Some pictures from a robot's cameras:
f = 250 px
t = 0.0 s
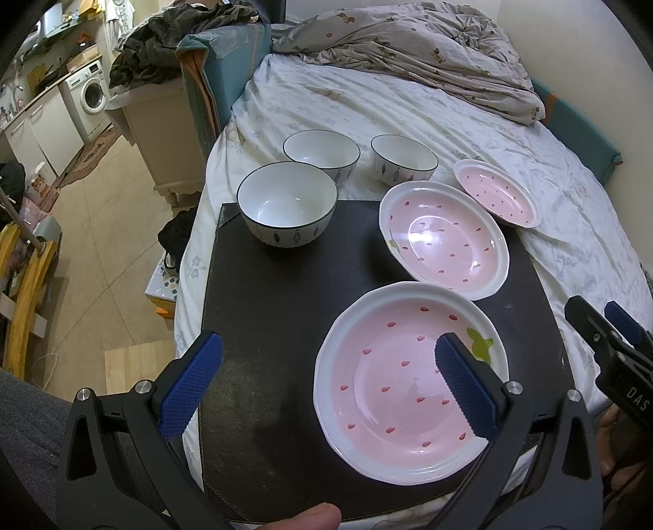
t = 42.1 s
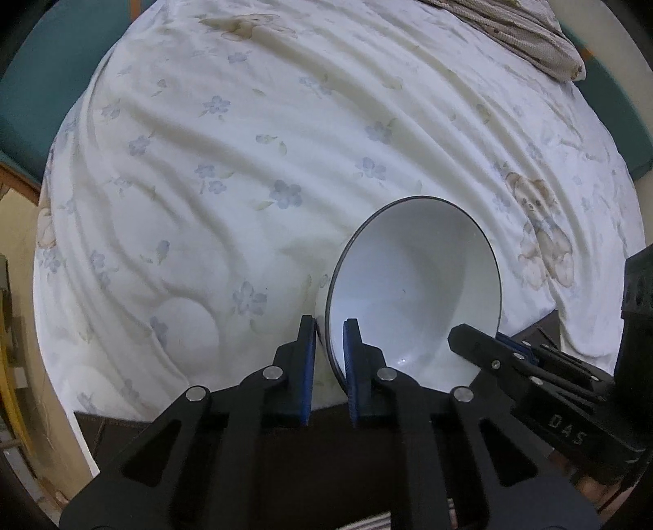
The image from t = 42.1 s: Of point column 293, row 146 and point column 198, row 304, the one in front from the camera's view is point column 198, row 304.
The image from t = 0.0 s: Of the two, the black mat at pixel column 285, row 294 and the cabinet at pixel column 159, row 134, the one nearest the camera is the black mat.
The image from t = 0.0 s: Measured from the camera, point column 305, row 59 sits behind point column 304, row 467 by 25.8 inches.
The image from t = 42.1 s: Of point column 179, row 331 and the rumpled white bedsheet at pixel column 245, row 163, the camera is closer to point column 179, row 331.
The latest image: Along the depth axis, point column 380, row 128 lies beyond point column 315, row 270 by 1.1 inches.
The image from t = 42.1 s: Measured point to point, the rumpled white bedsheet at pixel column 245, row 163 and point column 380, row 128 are 4.5 inches apart.
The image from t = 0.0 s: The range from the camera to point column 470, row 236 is 13.0 inches.
